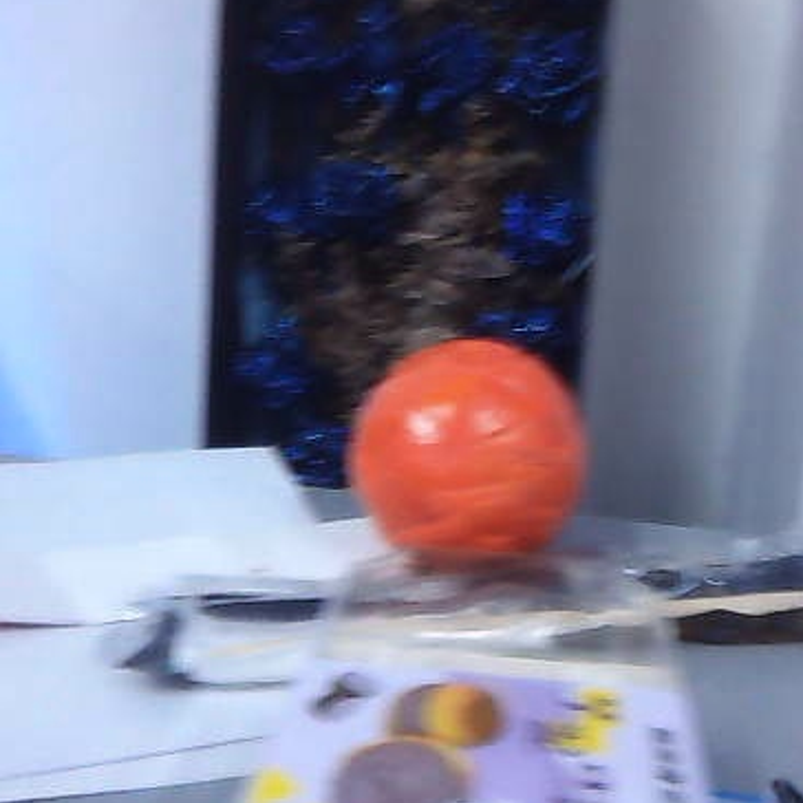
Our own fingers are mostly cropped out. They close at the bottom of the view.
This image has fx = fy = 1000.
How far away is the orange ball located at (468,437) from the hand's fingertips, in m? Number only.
0.208

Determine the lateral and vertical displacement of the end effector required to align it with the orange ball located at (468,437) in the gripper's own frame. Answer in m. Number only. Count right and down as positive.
[0.005, 0.084]

